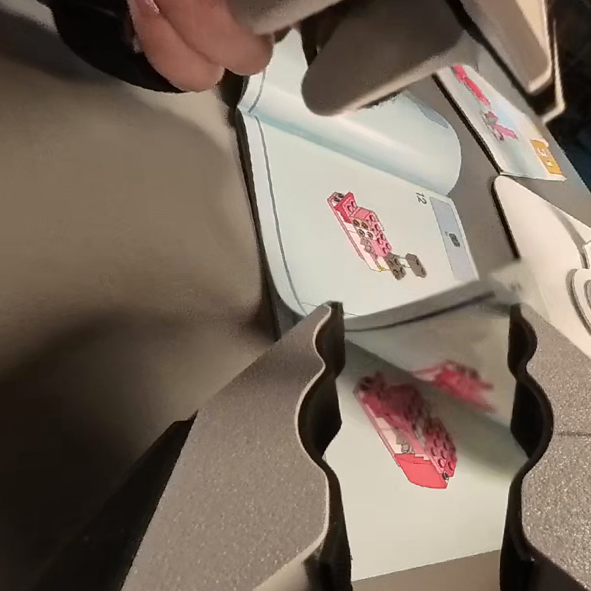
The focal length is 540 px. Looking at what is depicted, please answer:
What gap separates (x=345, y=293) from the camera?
0.710 ft

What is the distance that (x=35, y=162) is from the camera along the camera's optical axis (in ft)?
0.61

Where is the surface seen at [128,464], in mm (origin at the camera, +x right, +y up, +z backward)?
(-38, -42, -142)

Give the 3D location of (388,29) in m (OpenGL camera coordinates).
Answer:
(0.027, 0.069, -0.150)

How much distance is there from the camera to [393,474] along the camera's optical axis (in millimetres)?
174

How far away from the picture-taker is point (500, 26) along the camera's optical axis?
10.2cm

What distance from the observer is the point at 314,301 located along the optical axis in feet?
0.68

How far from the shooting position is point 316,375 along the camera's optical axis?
0.11 metres

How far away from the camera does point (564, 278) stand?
33.3 cm

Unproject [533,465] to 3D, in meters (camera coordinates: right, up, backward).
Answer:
(0.040, -0.029, -0.082)

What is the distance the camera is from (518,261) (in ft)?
1.04

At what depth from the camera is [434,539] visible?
0.17 metres
